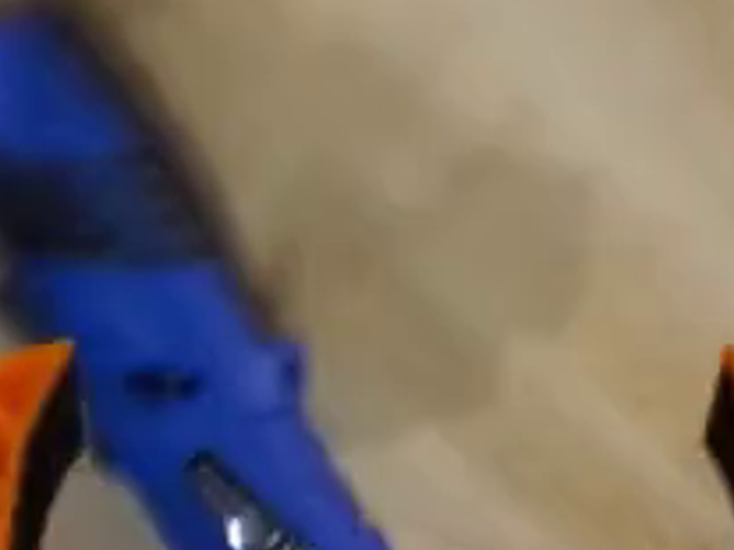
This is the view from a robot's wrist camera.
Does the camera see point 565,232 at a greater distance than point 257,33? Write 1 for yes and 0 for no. 1
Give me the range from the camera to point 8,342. approx. 12.8 in
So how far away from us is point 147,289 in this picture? approx. 11.6 in
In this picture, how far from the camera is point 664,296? approx. 15.5 in
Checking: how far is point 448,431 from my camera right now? approx. 15.0 in
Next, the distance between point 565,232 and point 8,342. approx. 6.2 in
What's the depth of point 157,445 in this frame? approx. 12.1 in
